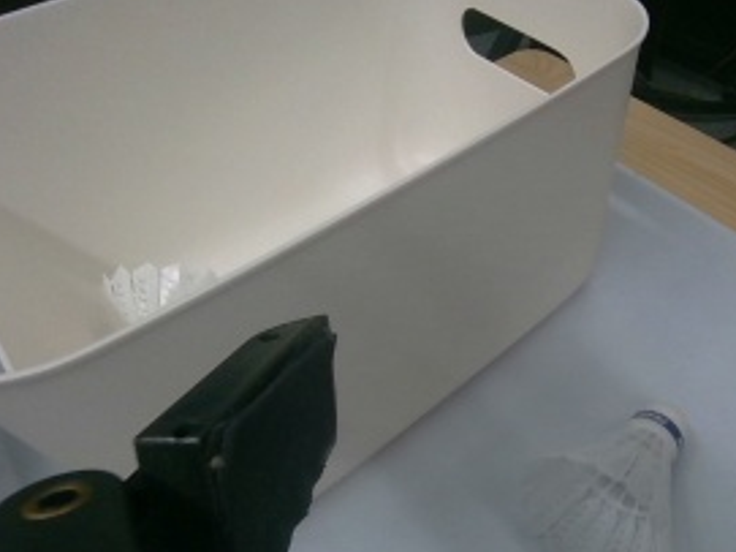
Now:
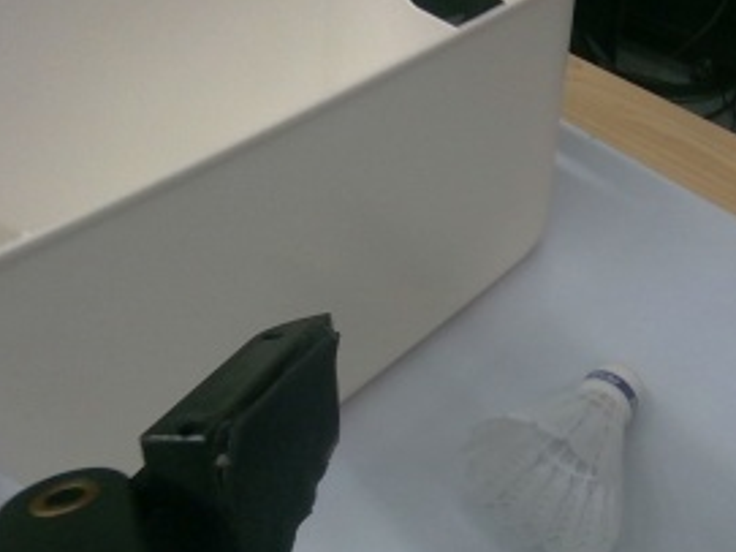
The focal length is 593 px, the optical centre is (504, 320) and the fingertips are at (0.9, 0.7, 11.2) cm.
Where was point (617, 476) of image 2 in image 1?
[666, 514]
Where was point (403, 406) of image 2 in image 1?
[455, 440]
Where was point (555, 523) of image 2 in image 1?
out of view
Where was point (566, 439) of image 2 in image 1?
[622, 481]
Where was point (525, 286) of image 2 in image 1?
[572, 325]
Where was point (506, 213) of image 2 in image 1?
[561, 259]
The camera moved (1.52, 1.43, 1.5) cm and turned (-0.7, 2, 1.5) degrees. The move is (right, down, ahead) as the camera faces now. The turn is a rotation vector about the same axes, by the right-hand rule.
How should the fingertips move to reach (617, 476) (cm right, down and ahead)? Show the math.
Same point in image 1: (666, 514)
Lens distortion: small
Corrected for the turn = (666, 514) rotated by (0.7, -2, -1.5) degrees = (648, 500)
Parallax in x = 648 - 617 = 31 px
Pixels from centre = 648 - 504 = 144 px
Depth = (focal length * move right - pixels from centre * move ahead) / parallax = (593 * 1.52 - 144 * 1.5) / 31 = (901.36 - 216) / 31 = 685.36 / 31 = 22.1 cm
Right of the camera = (x - centre x) * depth / focal length = (617 - 504) * 22.1 / 593 = 4.2 cm
Down from the camera = (y - centre y) * depth / focal length = (476 - 320) * 22.1 / 593 = 5.8 cm
From the fingertips = (right, down, depth) - fingertips = (4.2, 5.8, 22.1) - (0.9, 0.7, 11.2) = (3.3, 5.1, 10.9) cm
Between the fingers? no
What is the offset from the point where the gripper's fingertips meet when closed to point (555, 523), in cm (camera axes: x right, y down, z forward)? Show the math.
Same point in image 1: out of view, so can't triangulate
Depth by eye ≈ 23.2 cm
Right of the camera = (x - centre x) * depth / focal length = (555 - 504) * 23.2 / 593 = 2.0 cm
Down from the camera = (y - centre y) * depth / focal length = (523 - 320) * 23.2 / 593 = 7.9 cm
From the fingertips = (right, down, depth) - fingertips = (2.0, 7.9, 23.2) - (0.9, 0.7, 11.2) = (1.1, 7.2, 12.0) cm
Between the fingers? no
